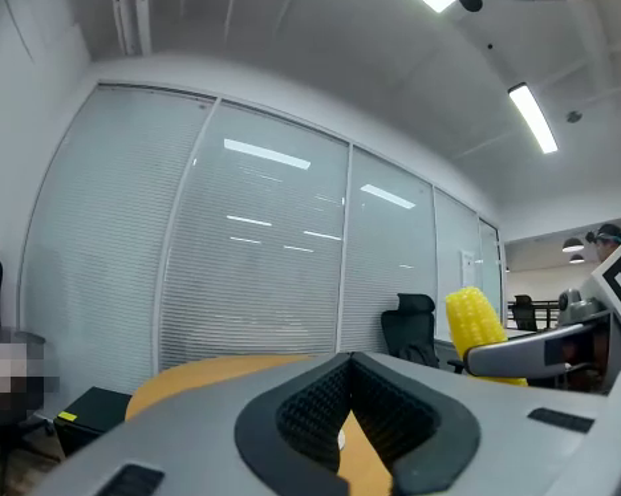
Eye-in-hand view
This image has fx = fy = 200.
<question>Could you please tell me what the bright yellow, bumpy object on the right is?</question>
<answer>A corn cob</answer>
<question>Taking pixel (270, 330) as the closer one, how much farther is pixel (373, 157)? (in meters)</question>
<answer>0.52 m</answer>
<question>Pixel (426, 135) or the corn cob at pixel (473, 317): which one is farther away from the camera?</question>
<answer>Pixel (426, 135)</answer>
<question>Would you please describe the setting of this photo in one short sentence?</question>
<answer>It is an indoor office space with glass partition walls and ceiling lights.</answer>
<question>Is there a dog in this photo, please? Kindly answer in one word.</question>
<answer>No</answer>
